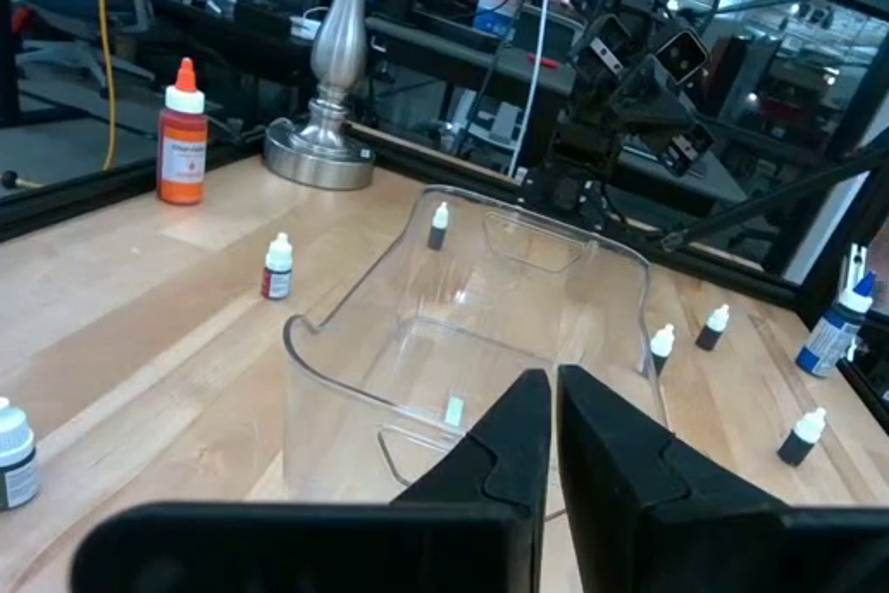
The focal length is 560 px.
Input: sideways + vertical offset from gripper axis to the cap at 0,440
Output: Left by 7.9 inches, then down by 2.7 inches.
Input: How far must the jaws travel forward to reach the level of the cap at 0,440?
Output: 3.2 inches.
